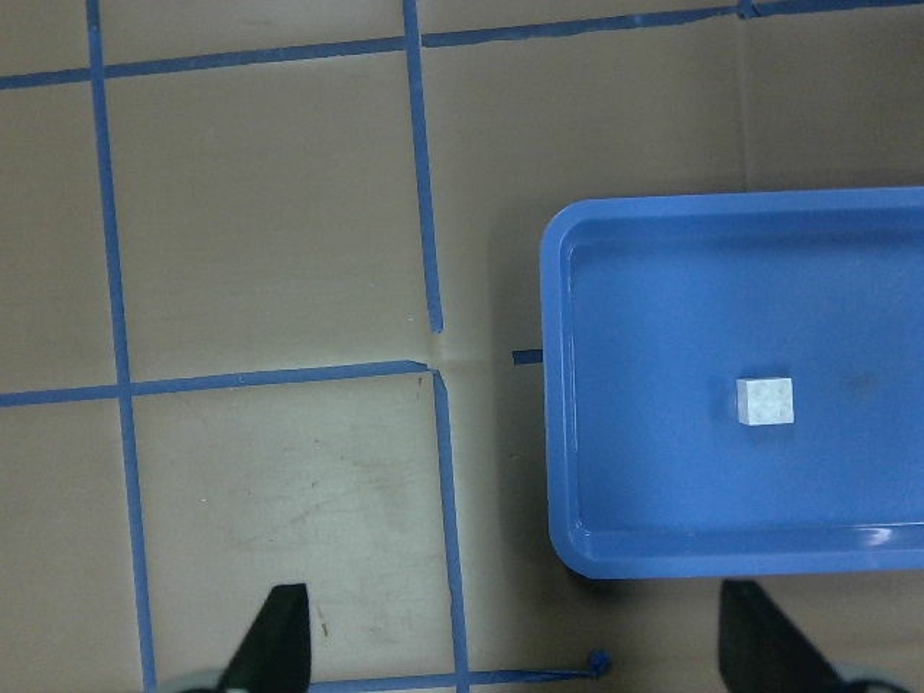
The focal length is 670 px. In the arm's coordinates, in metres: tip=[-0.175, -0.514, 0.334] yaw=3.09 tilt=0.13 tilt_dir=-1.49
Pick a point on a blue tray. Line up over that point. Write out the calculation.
Blue tray: at (679, 296)
Spot straight below the gripper: (495, 434)
Offset right in the image ≈ 0.138 m
Offset up in the image ≈ 0.099 m
Image right, in the arm's axes = (cos(yaw), sin(yaw)) = (cos(3.09), sin(3.09)) = (-0.999, 0.052)
Image up, in the arm's axes = (-sin(yaw), cos(yaw)) = (-0.052, -0.999)
Move = offset right * image right + offset up * image up = 0.138 * (-0.999, 0.052) + 0.099 * (-0.052, -0.999) = (-0.143, -0.092) m
New position = tip + move = (-0.175, -0.514) + (-0.143, -0.092) = (-0.318, -0.606) m
Length of the move = sqrt((-0.143)^2 + (-0.092)^2) = 0.170 m
Lined up already (within 0.02 m)? 0.170 >= 0.02, so no
